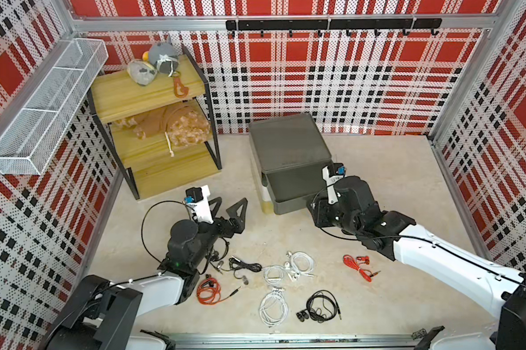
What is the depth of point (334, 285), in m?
0.887
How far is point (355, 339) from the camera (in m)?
0.818
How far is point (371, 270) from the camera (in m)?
0.902
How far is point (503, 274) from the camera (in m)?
0.460
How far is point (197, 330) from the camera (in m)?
0.814
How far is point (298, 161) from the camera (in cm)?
88.3
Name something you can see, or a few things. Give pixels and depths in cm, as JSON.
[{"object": "orange small toy", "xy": [180, 90], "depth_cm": 87.4}, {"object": "wooden three-tier shelf", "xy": [160, 134], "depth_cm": 95.5}, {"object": "tan plush toy", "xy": [181, 125], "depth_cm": 89.8}]
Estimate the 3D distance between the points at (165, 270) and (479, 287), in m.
0.562
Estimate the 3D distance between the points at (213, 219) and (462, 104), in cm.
93.6
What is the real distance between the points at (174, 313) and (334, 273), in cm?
43.9
